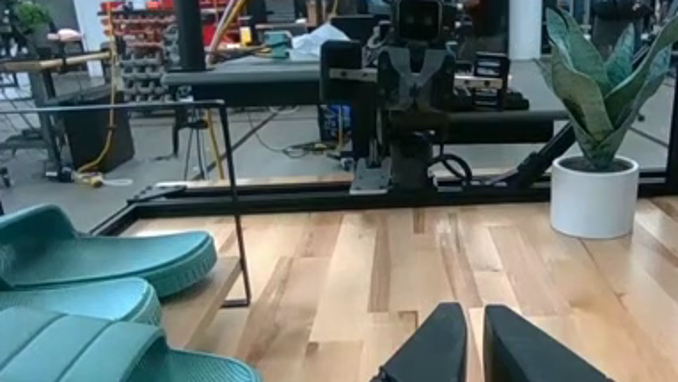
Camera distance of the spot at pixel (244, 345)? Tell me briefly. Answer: The camera is 464 millimeters from the spot at pixel (244, 345).
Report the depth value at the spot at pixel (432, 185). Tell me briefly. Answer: Maybe 777 millimeters.
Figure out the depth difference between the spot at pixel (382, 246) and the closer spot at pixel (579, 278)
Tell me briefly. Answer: 108 millimeters, approximately.
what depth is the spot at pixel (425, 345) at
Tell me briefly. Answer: Depth: 82 millimeters.
